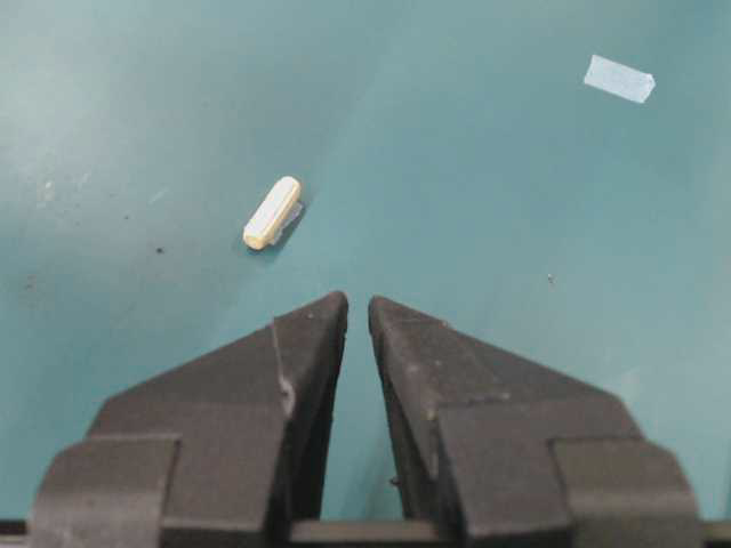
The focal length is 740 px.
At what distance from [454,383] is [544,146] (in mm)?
171

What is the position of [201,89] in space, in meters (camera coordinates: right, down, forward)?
(-0.051, -0.062, 0.236)

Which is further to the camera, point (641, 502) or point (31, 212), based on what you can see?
point (31, 212)

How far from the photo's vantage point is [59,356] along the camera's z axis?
18.5 cm

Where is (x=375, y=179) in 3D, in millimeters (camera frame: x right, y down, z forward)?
(4, -33, 233)

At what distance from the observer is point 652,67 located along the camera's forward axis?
0.289 meters

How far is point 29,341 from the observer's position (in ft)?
0.609

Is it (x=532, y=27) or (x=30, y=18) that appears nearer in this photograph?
(x=30, y=18)

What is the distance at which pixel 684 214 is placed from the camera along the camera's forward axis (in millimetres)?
252

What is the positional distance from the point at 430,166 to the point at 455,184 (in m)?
0.010

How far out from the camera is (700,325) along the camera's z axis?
0.229 m

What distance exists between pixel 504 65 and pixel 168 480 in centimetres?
23.0

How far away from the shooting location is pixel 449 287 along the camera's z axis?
21.9cm

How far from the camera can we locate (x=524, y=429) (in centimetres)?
8.4

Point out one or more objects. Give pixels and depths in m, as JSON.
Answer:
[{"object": "rod", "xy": [273, 214], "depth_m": 0.212}]

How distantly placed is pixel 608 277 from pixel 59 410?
0.532 feet

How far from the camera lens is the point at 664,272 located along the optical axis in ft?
0.778

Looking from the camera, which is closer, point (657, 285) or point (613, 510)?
point (613, 510)
